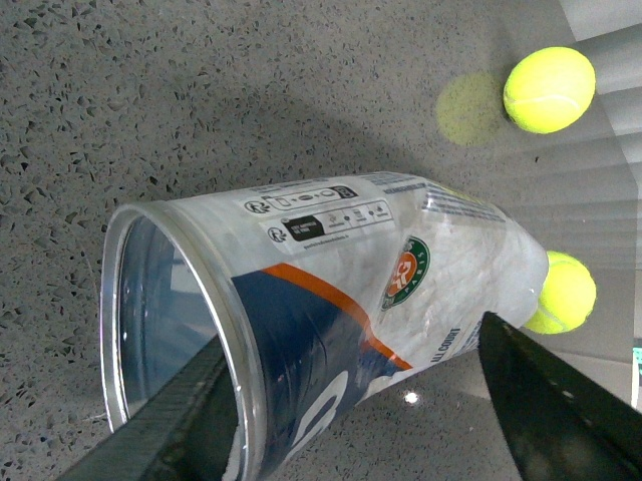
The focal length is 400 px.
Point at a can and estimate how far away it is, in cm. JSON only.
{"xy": [337, 286], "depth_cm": 9.9}
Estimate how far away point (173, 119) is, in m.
0.135
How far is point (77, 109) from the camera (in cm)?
11.5
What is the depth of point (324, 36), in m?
0.187
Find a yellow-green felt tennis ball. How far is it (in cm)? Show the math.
Position in the image: (549, 89)
Opposite edges: (521, 61), (578, 117)
Size in the image = sqrt((578 - 521)^2 + (117 - 61)^2) = 80 px
Physical size ≈ 6.3 cm
Depth = focal length * physical size / size in the image = 400 * 6.3 / 80 = 31.5 cm
